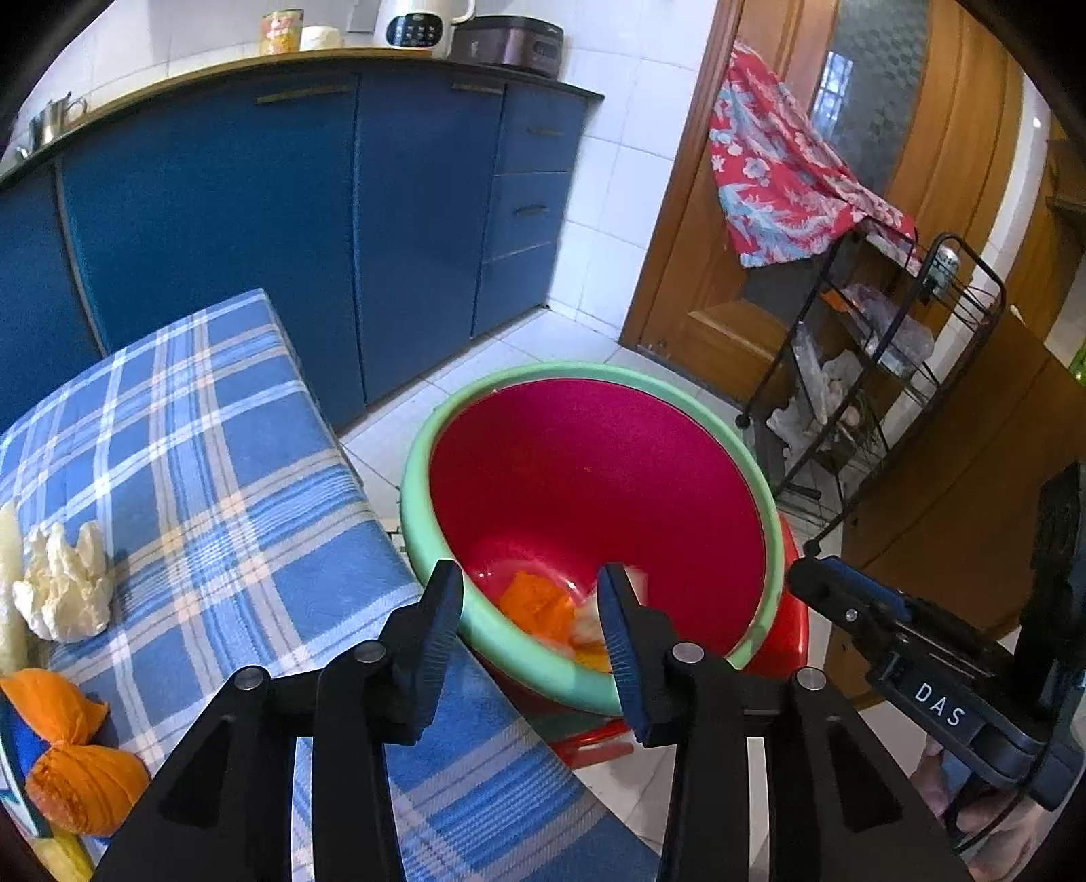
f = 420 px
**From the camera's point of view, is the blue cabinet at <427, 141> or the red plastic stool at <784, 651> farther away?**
The blue cabinet is farther.

